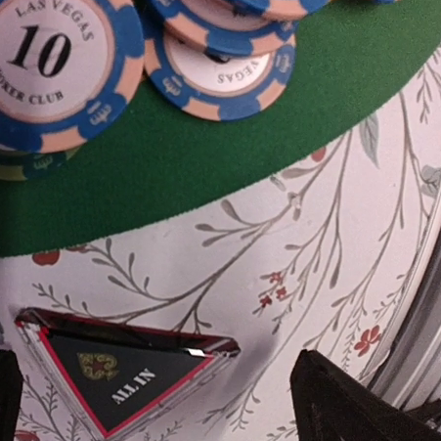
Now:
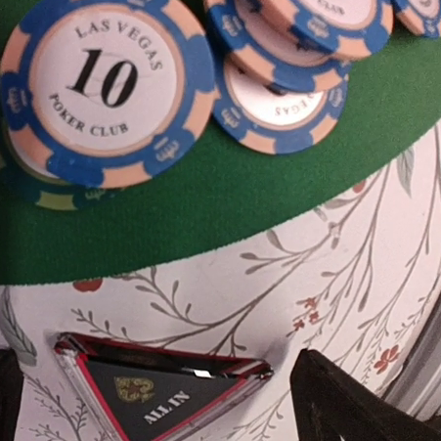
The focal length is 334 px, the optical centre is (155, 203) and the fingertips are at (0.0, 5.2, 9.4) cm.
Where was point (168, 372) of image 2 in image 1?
[130, 347]
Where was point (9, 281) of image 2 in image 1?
out of view
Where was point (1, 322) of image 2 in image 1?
out of view
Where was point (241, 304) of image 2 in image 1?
[201, 278]
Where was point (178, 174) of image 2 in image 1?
[124, 144]
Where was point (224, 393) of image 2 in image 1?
[191, 371]
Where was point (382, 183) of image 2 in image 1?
[345, 152]
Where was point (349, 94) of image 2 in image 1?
[299, 60]
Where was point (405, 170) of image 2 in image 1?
[369, 139]
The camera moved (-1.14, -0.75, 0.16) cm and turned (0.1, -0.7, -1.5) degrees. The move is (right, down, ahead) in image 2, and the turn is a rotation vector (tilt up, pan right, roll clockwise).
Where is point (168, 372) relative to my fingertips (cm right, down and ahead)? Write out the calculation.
Same point in image 1: (130, 347)
Lens distortion: too large to triangulate
Depth ≈ 8.9 cm
Right of the camera ≈ 0.4 cm
Down from the camera ≈ 5.0 cm
Offset = (right, down, depth) - fingertips = (0.4, 5.0, 8.9) - (0.0, 5.2, 9.4) = (0.4, -0.2, -0.5) cm
Would closing now pinch that exact spot? yes
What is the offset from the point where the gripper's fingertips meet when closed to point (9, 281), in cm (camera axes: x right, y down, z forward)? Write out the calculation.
Same point in image 1: out of view, so can't triangulate
Depth ≈ 8.3 cm
Right of the camera ≈ -4.0 cm
Down from the camera ≈ 2.1 cm
Offset = (right, down, depth) - fingertips = (-4.0, 2.1, 8.3) - (0.0, 5.2, 9.4) = (-4.0, -3.1, -1.1) cm
Would closing now pinch that exact spot? no
